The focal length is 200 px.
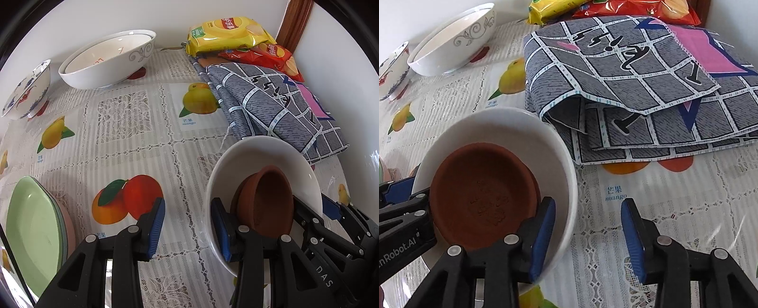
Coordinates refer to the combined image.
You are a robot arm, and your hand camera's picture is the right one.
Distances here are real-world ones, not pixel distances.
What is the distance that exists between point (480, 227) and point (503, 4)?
1.480 feet

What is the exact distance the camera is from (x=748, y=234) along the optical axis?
0.336 ft

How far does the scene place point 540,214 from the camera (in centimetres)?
9.4

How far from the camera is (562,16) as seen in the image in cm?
28.2

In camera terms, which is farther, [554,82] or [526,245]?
[554,82]

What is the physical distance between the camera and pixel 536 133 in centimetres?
11.8

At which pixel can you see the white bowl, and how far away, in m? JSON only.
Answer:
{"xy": [509, 127], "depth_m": 0.128}

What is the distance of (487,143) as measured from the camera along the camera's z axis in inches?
4.69

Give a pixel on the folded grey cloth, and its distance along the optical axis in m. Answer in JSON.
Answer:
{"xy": [648, 89], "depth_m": 0.149}

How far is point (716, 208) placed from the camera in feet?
0.398

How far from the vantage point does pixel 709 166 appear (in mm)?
139

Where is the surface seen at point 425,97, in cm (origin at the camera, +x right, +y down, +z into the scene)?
(-25.6, -9.9, 26.7)

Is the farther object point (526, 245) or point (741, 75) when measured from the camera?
point (741, 75)

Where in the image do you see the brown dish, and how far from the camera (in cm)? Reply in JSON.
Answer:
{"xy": [480, 191], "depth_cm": 12.0}

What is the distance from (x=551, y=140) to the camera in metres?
0.110

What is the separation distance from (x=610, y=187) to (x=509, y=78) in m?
0.185

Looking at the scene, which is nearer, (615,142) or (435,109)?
(615,142)

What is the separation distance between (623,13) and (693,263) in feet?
1.025

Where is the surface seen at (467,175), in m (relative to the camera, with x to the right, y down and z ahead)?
(-0.069, 0.014, 0.120)

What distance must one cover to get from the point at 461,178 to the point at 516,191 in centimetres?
4.1
